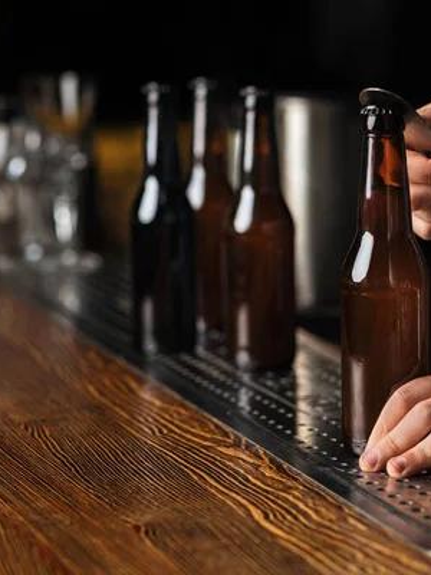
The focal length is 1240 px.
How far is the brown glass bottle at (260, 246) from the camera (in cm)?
126.0
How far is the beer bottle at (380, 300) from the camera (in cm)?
94.4
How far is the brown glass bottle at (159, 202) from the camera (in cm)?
137.5
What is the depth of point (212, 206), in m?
1.451
